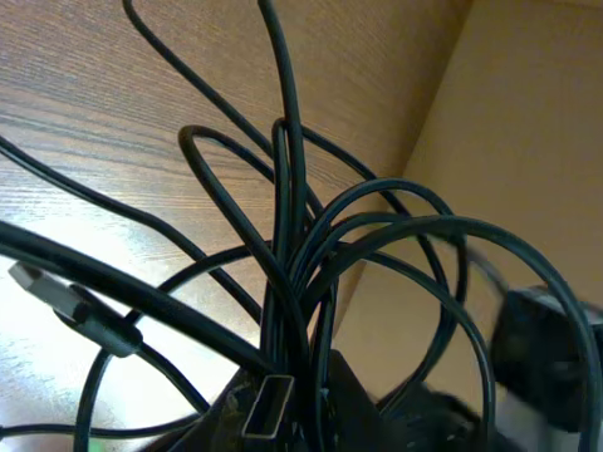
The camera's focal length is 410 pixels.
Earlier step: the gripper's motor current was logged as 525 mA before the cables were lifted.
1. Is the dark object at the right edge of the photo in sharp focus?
No, it is blurry.
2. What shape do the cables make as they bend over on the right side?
Curved loops
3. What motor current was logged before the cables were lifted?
The logged motor current was 525 mA.
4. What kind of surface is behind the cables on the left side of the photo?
Brown wood-grain surface
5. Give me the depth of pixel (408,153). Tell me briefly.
Maybe 782mm.
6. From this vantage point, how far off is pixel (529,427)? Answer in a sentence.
The camera is 161mm from pixel (529,427).
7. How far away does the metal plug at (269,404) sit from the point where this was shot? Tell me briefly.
Roughly 69mm from the viewpoint.
